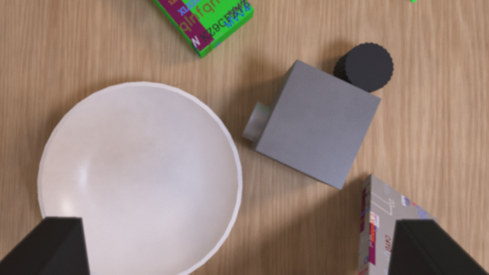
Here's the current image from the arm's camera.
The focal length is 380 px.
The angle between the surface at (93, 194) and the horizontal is 21 degrees.
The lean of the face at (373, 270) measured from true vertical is 37 degrees.
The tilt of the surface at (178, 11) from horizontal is 0 degrees.
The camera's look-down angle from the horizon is 87 degrees.
